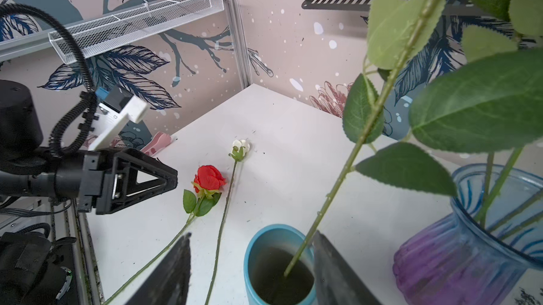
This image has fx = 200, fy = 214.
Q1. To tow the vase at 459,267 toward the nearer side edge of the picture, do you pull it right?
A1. yes

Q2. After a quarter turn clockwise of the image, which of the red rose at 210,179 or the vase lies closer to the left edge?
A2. the vase

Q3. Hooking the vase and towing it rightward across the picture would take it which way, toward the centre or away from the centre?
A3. away from the centre

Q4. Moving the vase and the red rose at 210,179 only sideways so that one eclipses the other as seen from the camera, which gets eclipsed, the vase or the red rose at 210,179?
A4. the red rose

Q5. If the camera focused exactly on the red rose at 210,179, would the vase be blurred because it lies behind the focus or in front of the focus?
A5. in front of the focus

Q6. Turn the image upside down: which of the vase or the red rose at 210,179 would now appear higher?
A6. the vase

